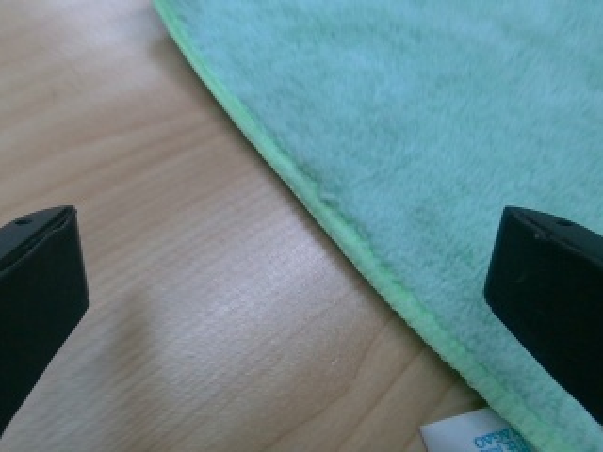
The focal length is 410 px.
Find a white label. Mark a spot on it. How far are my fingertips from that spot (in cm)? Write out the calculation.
Where the fingertips would meet: pixel (278, 208), depth ≈ 10.8 cm
White label: pixel (468, 434), depth ≈ 10.2 cm
Ahead = object depth - fingertip depth = 10.2 - 10.8 = -0.6 cm
Right of the fingertips ≈ 4.8 cm
Down from the fingertips ≈ 5.7 cm
Total distance = sqrt(ahead^2 + right^2 + down^2) = sqrt((-0.6)^2 + 4.8^2 + 5.7^2) = 7.5 cm
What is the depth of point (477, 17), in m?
0.17
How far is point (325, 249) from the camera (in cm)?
12.3
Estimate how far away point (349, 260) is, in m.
0.12
